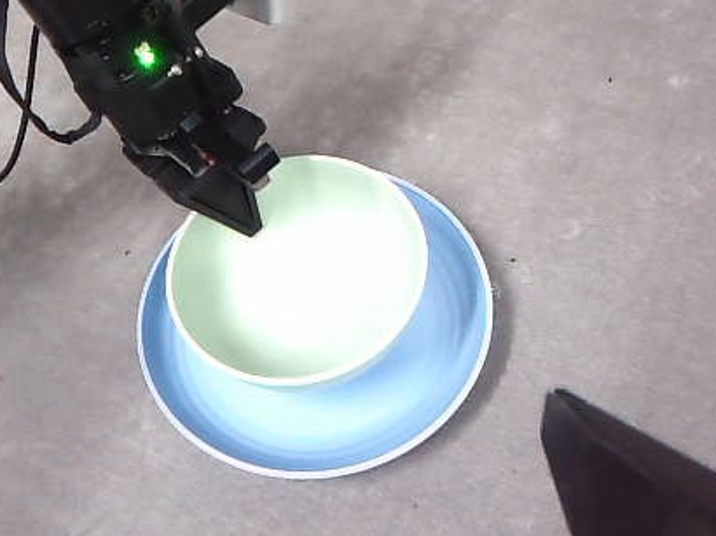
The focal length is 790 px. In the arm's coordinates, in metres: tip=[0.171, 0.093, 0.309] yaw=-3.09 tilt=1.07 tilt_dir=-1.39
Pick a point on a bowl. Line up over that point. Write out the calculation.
Bowl: at (292, 273)
Going straight down, the gripper lands: below the picture
Gap right in the picture ≈ -0.037 m
Gap up in the picture ≈ 0.214 m
Picture right, in the arm's axes = (cos(yaw), sin(yaw)) = (cos(-3.09), sin(-3.09)) = (-0.999, -0.052)
Picture up, in the arm's axes = (-sin(yaw), cos(yaw)) = (0.052, -0.999)
Move = gap right × picture right + gap up × picture up = -0.037 × (-0.999, -0.052) + 0.214 × (0.052, -0.999) = (0.048, -0.212) m
Goal = tip + move = (0.171, 0.093) + (0.048, -0.212) = (0.219, -0.119) m
Length of the move = √(0.048² + (-0.212)²) = 0.217 m
Already lined up (within 0.02 m)? 0.217 ≥ 0.02, so no
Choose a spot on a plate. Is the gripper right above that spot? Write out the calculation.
Plate: at (432, 371)
Going straight down, the gripper lands: below the picture
Gap right in the picture ≈ 0.033 m
Gap up in the picture ≈ 0.157 m
Picture right, in the arm's axes = (cos(yaw), sin(yaw)) = (cos(-3.09), sin(-3.09)) = (-0.999, -0.052)
Picture up, in the arm's axes = (-sin(yaw), cos(yaw)) = (0.052, -0.999)
Move = gap right × picture right + gap up × picture up = 0.033 × (-0.999, -0.052) + 0.157 × (0.052, -0.999) = (-0.025, -0.159) m
Goal = tip + move = (0.171, 0.093) + (-0.025, -0.159) = (0.146, -0.066) m
Length of the move = √((-0.025)² + (-0.159)²) = 0.161 m
Lined up (within 0.02 m)? 0.161 ≥ 0.02, so no
